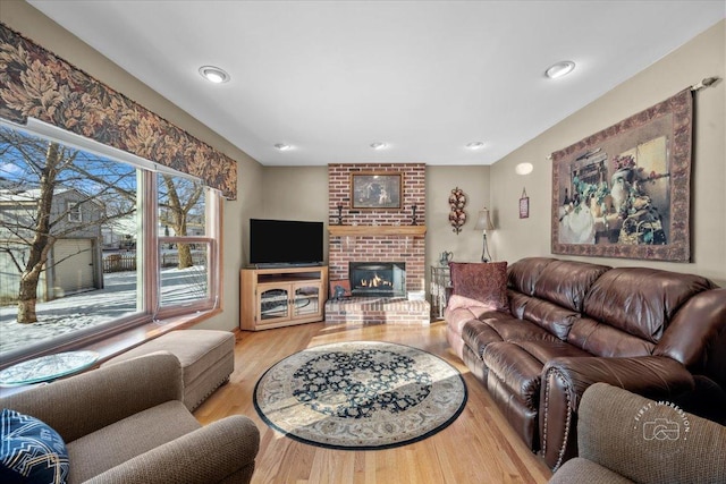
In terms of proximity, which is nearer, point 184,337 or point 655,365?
point 655,365

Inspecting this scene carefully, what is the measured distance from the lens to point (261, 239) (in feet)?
11.8

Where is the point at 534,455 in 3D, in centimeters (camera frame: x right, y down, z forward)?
(97, 121, 148)

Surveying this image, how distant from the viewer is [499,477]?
1338 millimetres

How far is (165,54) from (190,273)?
193cm

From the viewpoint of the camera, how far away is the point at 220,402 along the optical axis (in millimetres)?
1914

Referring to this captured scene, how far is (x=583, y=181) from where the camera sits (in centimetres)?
235

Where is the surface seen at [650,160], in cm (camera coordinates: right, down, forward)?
(196, -56, 179)

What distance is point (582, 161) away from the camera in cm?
236

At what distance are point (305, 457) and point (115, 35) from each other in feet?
8.64

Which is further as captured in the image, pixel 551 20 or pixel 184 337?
pixel 184 337

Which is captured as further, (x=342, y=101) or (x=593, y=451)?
(x=342, y=101)

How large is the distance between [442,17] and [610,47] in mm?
1112

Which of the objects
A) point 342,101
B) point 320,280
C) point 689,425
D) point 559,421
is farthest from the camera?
point 320,280

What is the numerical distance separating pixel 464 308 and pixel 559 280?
0.88 meters

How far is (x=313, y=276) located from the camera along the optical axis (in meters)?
3.96

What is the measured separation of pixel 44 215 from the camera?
1549 mm

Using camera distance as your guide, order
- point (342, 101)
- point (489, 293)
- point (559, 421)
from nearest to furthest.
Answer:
1. point (559, 421)
2. point (342, 101)
3. point (489, 293)

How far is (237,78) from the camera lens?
74.7 inches

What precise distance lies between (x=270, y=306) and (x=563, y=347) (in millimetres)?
3146

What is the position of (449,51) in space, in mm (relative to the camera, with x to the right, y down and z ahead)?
(542, -1189, 1637)

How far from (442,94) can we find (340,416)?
8.28ft

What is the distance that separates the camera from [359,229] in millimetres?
3951
